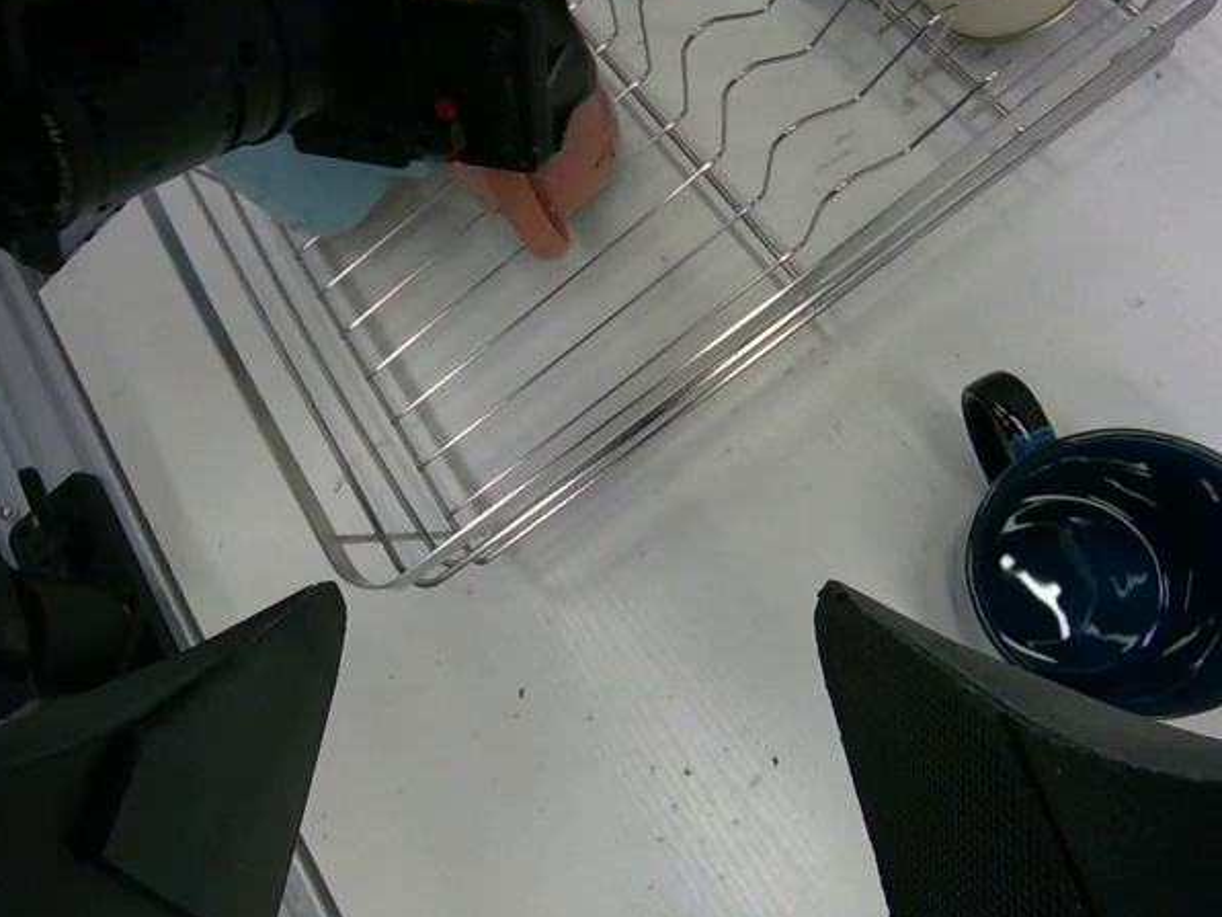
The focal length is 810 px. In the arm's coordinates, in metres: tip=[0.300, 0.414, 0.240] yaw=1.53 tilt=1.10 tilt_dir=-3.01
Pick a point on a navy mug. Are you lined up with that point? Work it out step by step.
Navy mug: pixel (1100, 569)
Spot straight below the gripper: (738, 612)
Error right in the image ≈ 0.143 m
Error up in the image ≈ 0.015 m
Image right, in the arm's axes = (cos(yaw), sin(yaw)) = (cos(1.53), sin(1.53)) = (0.041, 0.999)
Image up, in the arm's axes = (-sin(yaw), cos(yaw)) = (-0.999, 0.041)
Move = error right × image right + error up × image up = 0.143 × (0.041, 0.999) + 0.015 × (-0.999, 0.041) = (-0.009, 0.143) m
New position = tip + move = (0.300, 0.414) + (-0.009, 0.143) = (0.291, 0.557) m
Length of the move = √((-0.009)² + 0.143²) = 0.143 m
Lined up (within 0.02 m)? 0.143 ≥ 0.02, so no
